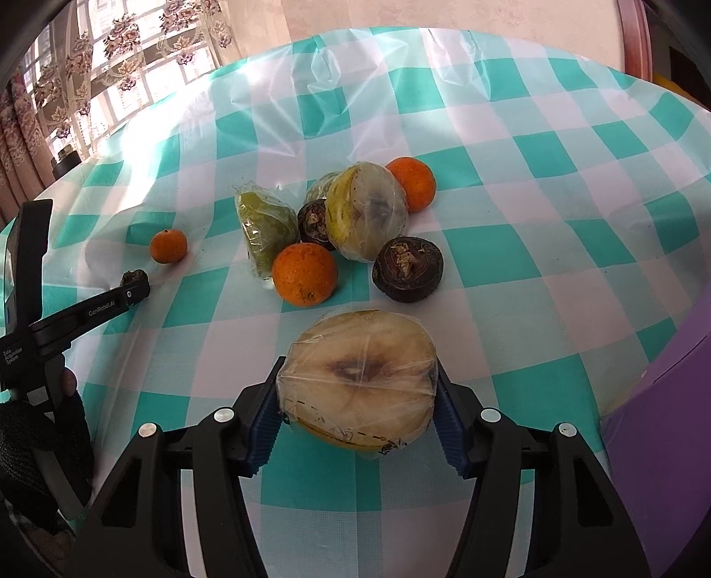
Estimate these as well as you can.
<question>Between the wrapped green fruit near [267, 225] and point [313, 129], which is at greater depth?</question>
<answer>Point [313, 129].</answer>
<question>Which is nearer in depth, the plastic-wrapped half fruit near [358, 383] or the wrapped yellow half fruit near [367, 211]?</question>
<answer>The plastic-wrapped half fruit.</answer>
<question>Seen from the camera, which is farther off, the dark brown fruit near [408, 269] or point [165, 281]?</question>
<answer>Point [165, 281].</answer>
<question>Tell me how far into the scene point [502, 126] sits, measured from the camera. [centimetres]</question>
<answer>22.2 centimetres.</answer>
<question>What's the straight distance from the plastic-wrapped half fruit near [358, 383] over to the wrapped yellow half fruit near [367, 211]? [centimetres]</question>
<answer>9.8 centimetres.</answer>
<question>What is the depth value of point [575, 193]? [centimetres]</question>
<answer>18.4 centimetres.</answer>
<question>the depth at point [281, 462]? [centimetres]</question>
<answer>10.8 centimetres.</answer>
<question>Distance of point [310, 182] from the lens? [centimetres]</question>
<answer>27.1 centimetres.</answer>
